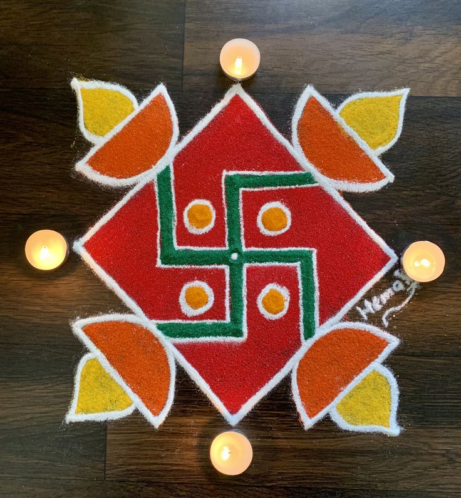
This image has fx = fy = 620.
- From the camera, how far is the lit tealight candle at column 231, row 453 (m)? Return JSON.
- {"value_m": 0.534}
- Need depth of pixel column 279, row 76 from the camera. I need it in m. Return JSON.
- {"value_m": 0.567}
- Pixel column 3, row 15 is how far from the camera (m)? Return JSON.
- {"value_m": 0.572}
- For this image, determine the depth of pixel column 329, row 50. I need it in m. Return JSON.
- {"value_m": 0.569}
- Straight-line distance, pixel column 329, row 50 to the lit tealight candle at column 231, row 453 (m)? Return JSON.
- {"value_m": 0.370}
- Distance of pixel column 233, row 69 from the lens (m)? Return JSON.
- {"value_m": 0.559}
